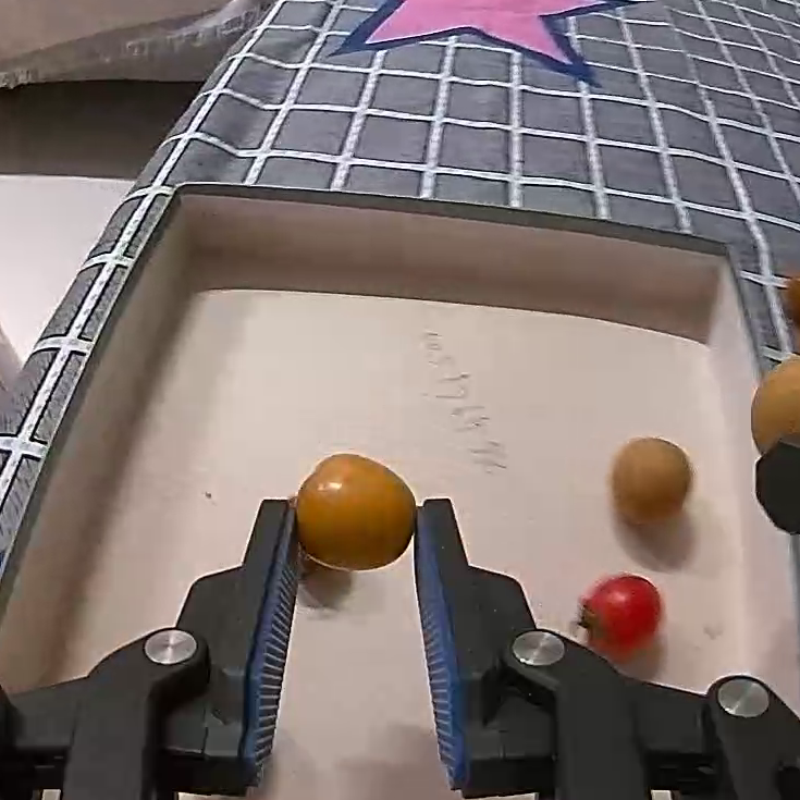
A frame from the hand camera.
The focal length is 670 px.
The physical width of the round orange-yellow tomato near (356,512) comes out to 2 cm.
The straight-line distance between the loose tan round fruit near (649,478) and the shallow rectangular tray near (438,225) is 11 cm.
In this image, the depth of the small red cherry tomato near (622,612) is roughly 15 cm.
